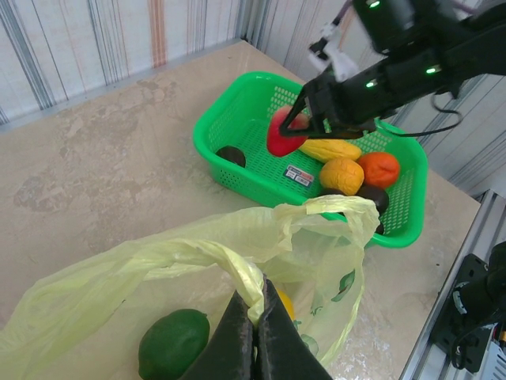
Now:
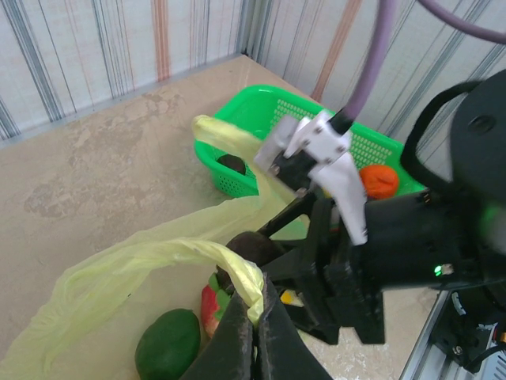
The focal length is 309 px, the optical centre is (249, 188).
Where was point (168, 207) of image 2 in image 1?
[164, 201]
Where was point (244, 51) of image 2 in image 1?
[244, 37]
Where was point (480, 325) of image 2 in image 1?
[480, 324]
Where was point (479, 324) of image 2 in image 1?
[480, 324]
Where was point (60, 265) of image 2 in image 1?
[52, 263]
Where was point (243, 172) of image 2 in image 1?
[243, 165]
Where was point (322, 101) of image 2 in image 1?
hidden
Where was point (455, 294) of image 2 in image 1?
[457, 292]
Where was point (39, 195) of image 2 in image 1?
[30, 189]
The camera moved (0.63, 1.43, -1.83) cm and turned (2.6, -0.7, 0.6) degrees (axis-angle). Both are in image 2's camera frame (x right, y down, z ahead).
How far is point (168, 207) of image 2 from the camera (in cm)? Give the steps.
In image 1: (164, 201)
Lens distortion: small
Corrected for the turn = (164, 201) rotated by (-2.6, 0.7, -0.6) degrees = (168, 216)
Disparity in y = 216 - 207 = 9 px, too small to triangulate
Depth by eye ≈ 52.2 cm
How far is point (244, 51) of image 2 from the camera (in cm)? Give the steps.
In image 1: (244, 37)
Lens distortion: small
Corrected for the turn = (244, 37) rotated by (-2.6, 0.7, -0.6) degrees = (246, 54)
Disparity in y = 54 - 51 = 3 px, too small to triangulate
Depth by eye ≈ 92.6 cm
